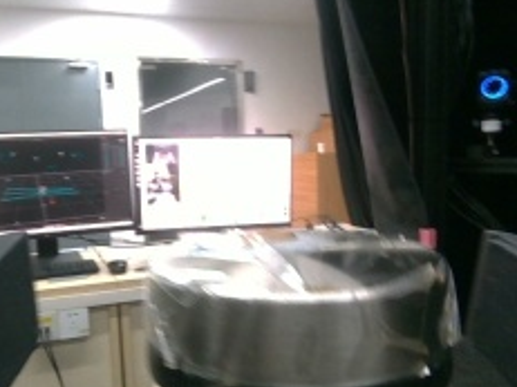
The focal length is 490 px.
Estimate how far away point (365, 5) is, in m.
1.40
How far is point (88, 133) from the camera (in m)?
1.63
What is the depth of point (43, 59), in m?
3.09
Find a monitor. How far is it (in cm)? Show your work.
Pixel: (211, 180)
Opposite edges: (138, 187), (292, 183)
Size in pixels = √((292 − 138)² + (187 − 183)²) = 154 px
Real size ≈ 57.0 cm
Distance from the camera = focal length × real size ÷ size in pixels = 490 × 57.0 ÷ 154 = 181.4 cm
